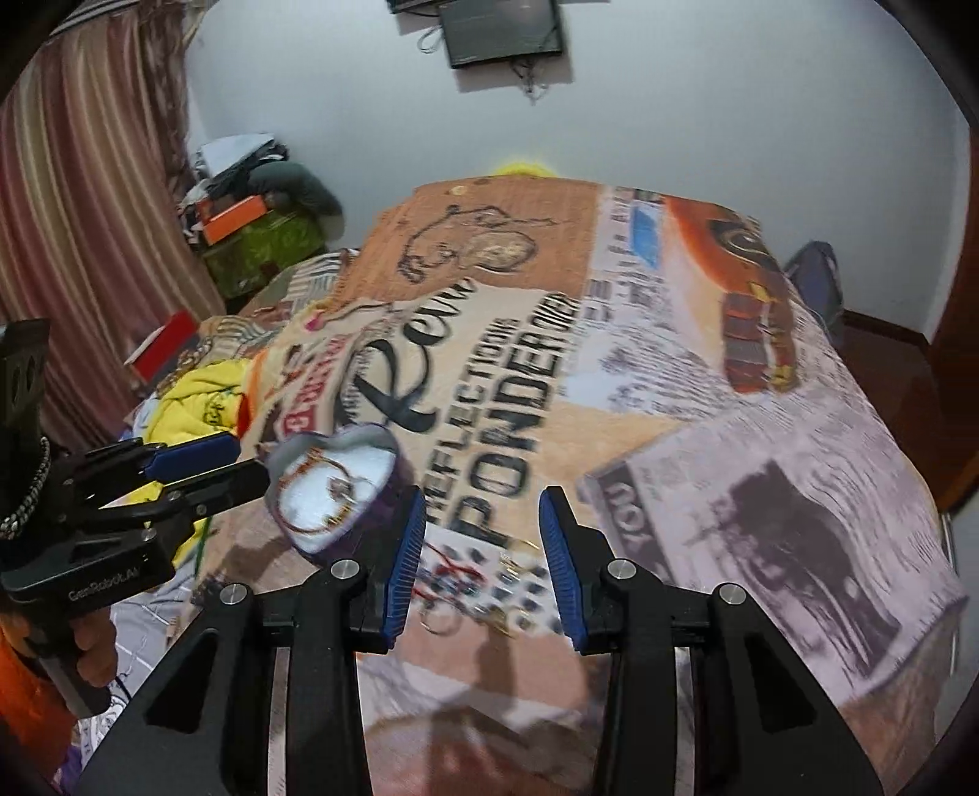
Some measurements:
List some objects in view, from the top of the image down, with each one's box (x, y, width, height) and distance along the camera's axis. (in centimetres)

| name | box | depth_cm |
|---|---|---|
| yellow cloth | [494, 162, 63, 16] | 120.5 |
| orange box | [204, 195, 63, 50] | 115.0 |
| green bag | [203, 210, 122, 91] | 133.3 |
| yellow cloth | [125, 359, 125, 206] | 47.2 |
| gold jewelry piece | [278, 448, 84, 87] | 22.8 |
| gold jewelry piece | [499, 539, 41, 38] | 21.1 |
| gold jewelry piece | [481, 606, 31, 31] | 18.8 |

